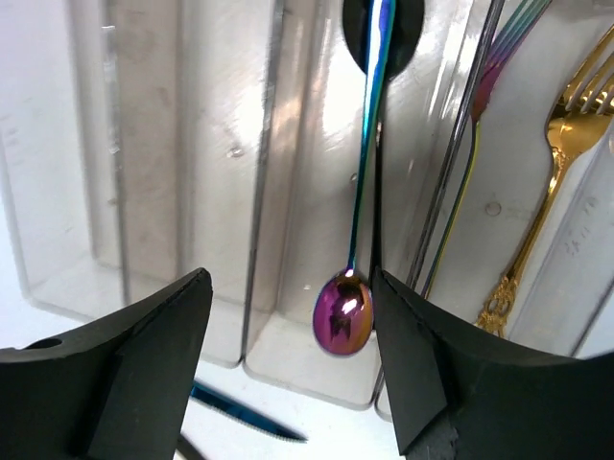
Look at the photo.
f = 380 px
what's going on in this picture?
a black gripper is reaching over a clear divided organizer that holds colorful spoons and forks, with more utensils lying on the white surface outside it.

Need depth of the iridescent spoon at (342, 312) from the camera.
22.6 centimetres

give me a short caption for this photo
gripper above a clear cutlery organizer

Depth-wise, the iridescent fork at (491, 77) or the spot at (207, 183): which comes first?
The iridescent fork at (491, 77)

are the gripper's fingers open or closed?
they're open, with a gap between them.

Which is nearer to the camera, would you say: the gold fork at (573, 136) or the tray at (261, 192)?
The gold fork

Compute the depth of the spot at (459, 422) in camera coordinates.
6.7 centimetres

